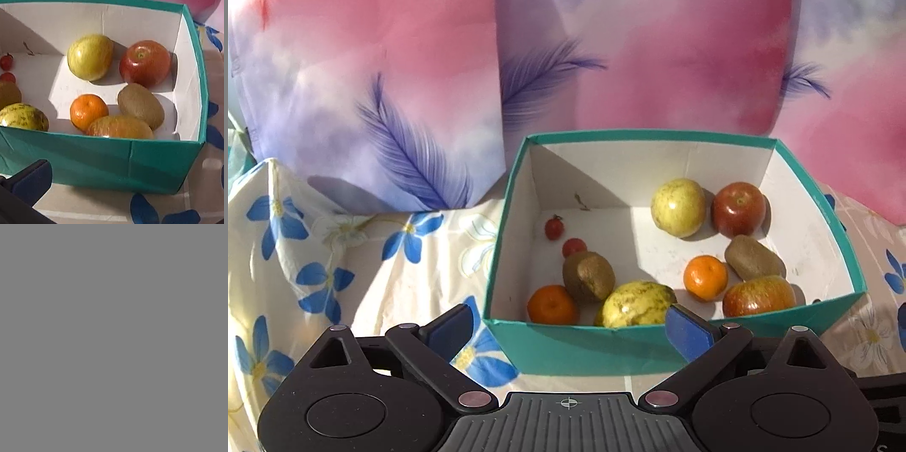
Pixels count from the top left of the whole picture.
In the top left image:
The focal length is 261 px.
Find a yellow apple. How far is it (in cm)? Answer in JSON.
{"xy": [90, 57], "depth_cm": 32.4}
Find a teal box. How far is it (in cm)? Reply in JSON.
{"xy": [77, 161], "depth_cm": 21.0}
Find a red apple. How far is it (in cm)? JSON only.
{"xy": [145, 63], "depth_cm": 33.0}
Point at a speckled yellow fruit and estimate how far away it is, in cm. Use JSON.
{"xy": [21, 120], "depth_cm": 24.6}
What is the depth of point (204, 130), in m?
0.191
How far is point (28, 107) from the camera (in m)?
0.260
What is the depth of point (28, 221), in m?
0.061
